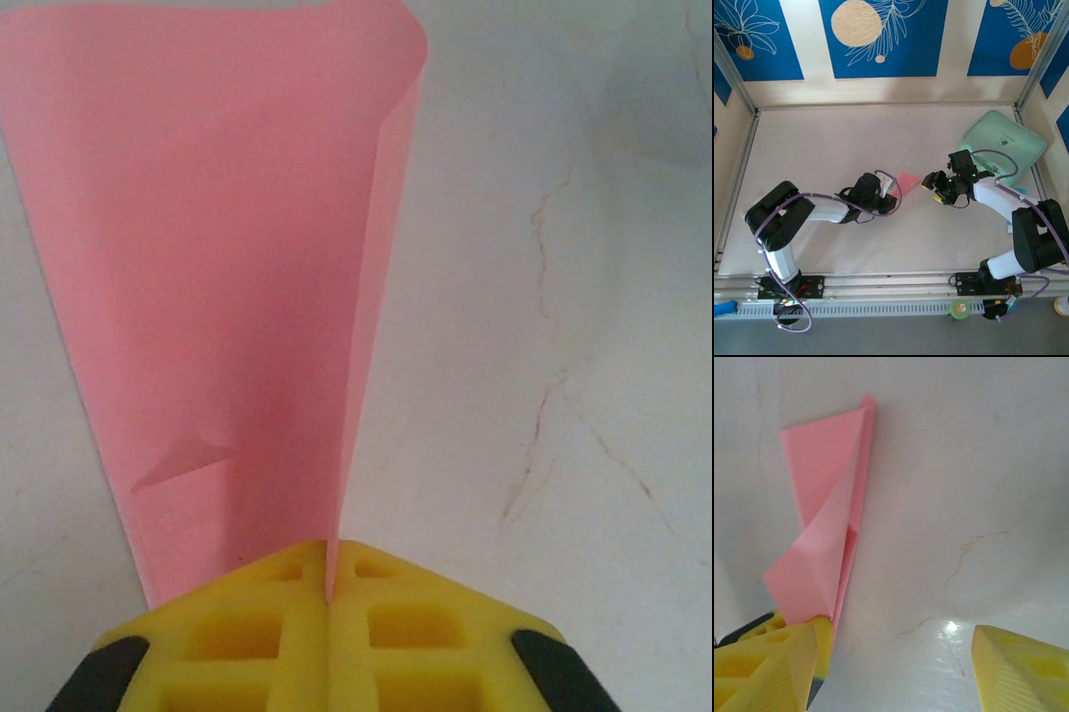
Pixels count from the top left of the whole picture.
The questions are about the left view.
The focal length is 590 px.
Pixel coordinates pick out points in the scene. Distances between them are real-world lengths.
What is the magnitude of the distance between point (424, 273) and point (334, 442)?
49mm

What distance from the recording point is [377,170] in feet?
0.48

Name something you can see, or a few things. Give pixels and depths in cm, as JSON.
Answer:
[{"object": "paper plane", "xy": [217, 269], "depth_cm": 12.1}]

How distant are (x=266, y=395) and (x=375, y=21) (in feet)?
0.38

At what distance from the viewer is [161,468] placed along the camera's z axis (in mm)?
104

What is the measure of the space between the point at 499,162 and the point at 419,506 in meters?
0.10

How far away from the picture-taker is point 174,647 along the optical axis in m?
0.06

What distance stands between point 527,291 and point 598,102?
8.7cm

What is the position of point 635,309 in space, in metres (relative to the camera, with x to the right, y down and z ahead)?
(0.080, -0.013, 0.171)

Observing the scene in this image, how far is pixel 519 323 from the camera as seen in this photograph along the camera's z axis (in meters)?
0.15

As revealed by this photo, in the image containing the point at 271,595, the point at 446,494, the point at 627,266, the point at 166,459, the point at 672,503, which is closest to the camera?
the point at 271,595

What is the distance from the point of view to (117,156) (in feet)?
0.39

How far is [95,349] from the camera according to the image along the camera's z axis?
0.10 metres

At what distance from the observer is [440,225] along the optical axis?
15.0 cm

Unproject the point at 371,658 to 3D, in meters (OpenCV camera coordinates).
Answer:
(0.002, 0.031, 0.059)

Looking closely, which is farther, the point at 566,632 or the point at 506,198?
the point at 506,198

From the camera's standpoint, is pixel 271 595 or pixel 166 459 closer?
pixel 271 595

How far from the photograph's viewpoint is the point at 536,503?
13.6 centimetres
